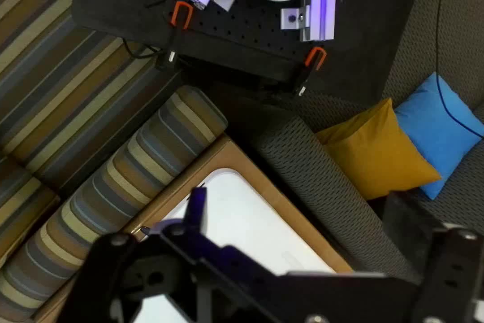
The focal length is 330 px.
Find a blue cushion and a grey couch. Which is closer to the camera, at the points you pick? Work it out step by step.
Blue cushion: at (442, 130), depth ≈ 92.8 cm
Grey couch: at (305, 179), depth ≈ 81.3 cm
Compare the depths: 81.3 < 92.8
Answer: grey couch
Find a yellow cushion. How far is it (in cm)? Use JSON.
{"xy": [382, 154], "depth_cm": 87.6}
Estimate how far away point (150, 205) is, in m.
0.768
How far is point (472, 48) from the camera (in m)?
1.037
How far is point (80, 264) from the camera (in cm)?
76.0
